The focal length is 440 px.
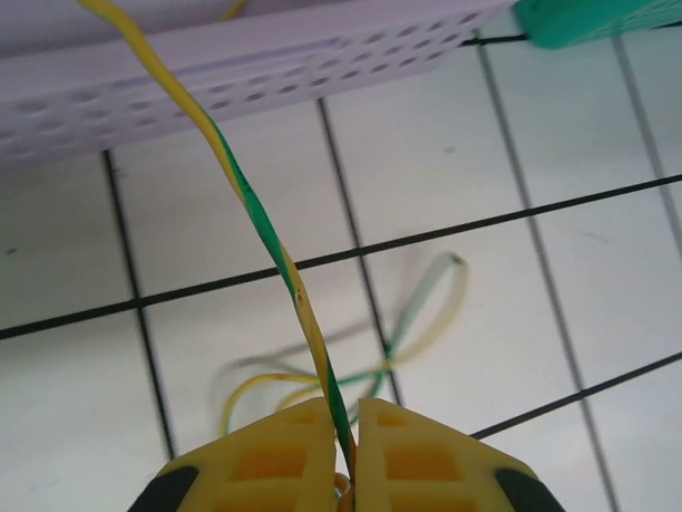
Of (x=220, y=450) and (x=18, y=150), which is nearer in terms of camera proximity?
(x=220, y=450)

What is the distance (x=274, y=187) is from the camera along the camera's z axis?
0.204 metres

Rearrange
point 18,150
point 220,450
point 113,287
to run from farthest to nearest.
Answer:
point 113,287, point 18,150, point 220,450

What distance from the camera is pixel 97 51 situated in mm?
112

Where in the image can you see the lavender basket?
(208, 66)

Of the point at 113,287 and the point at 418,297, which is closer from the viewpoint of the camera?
the point at 113,287

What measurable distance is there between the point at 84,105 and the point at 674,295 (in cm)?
31.0

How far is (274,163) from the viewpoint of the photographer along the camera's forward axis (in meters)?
0.206

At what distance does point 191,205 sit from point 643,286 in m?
0.250

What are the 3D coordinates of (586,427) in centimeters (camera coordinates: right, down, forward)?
(12.9, 9.0, 22.9)

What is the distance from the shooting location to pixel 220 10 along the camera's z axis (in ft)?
0.678

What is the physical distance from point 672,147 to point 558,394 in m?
0.174

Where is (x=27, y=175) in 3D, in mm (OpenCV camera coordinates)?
(-128, -33, 178)

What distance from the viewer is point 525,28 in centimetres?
25.1

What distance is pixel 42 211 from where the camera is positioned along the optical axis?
7.01 inches

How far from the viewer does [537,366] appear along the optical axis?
0.226 meters

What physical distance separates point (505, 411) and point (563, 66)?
0.656 ft

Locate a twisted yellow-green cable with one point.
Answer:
(264,228)

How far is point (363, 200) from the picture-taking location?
8.46 inches
